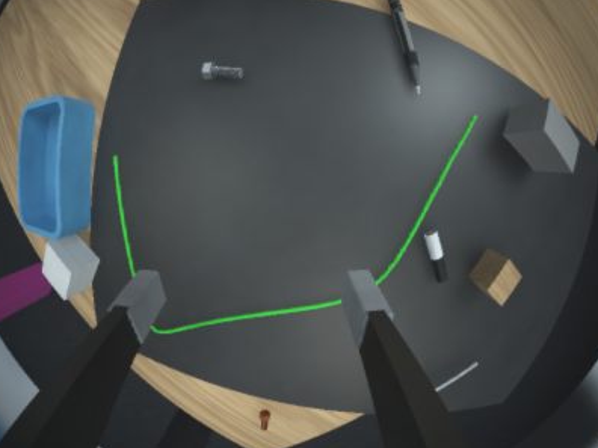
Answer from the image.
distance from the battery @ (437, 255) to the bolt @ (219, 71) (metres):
0.21
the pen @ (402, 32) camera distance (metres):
0.14
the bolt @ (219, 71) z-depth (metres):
0.15
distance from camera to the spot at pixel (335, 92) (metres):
0.16
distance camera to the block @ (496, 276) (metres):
0.16
